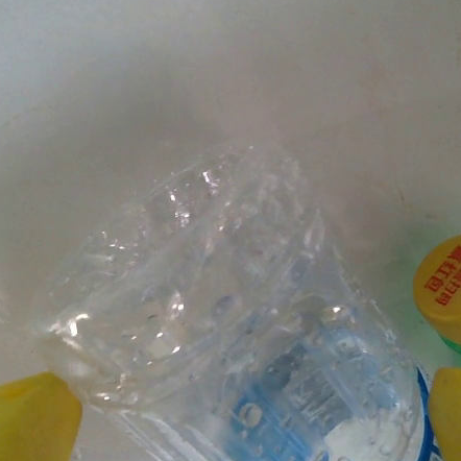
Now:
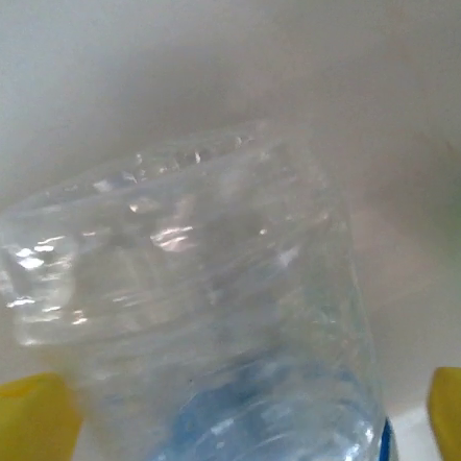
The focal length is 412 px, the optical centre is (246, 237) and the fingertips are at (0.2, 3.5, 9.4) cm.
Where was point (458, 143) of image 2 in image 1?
[409, 195]
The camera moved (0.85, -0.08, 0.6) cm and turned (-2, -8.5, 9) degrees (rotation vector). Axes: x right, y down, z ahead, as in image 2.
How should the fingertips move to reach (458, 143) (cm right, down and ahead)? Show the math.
Match in image 1: (409, 195)
Lens distortion: small
Corrected for the turn = (409, 195) rotated by (2, 8.5, -9) degrees = (475, 145)
Parallax in x = 475 - 458 = 17 px
Pixels from centre = 475 - 246 = 229 px
Depth = (focal length × move right - pixels from centre × move ahead) / parallax = (412 × 0.85 - 229 × 0.6) / 17 = (350.2 - 137.4) / 17 = 212.8 / 17 = 12.5 cm
Right of the camera = (x - centre x) × depth / focal length = (458 - 246) × 12.5 / 412 = 6.4 cm
Down from the camera = (y - centre y) × depth / focal length = (143 - 237) × 12.5 / 412 = -2.9 cm
From the fingertips = (right, down, depth) - fingertips = (6.4, -2.9, 12.5) - (0.2, 3.5, 9.4) = (6.2, -6.4, 3.1) cm
Between the fingers? no
